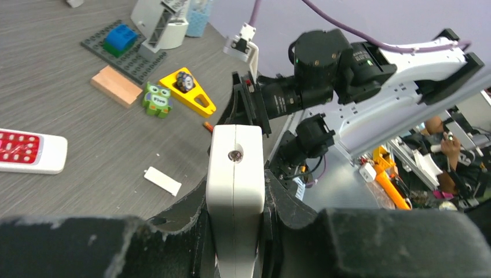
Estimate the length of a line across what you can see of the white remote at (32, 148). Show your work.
True span: about 5.3 cm
Opposite edges: (31, 173), (34, 133)
Span in the image = sqrt((34 - 31)^2 + (173 - 133)^2) = 40 px
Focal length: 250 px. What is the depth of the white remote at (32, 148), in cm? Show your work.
Depth = focal length * true span / span in the image = 250 * 5.3 / 40 = 33.1 cm
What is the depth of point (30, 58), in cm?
39.3
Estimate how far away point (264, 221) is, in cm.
8.9
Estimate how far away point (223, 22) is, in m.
0.824
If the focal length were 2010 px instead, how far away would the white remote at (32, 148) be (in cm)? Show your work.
Depth = focal length * true span / span in the image = 2010 * 5.3 / 40 = 266.3 cm
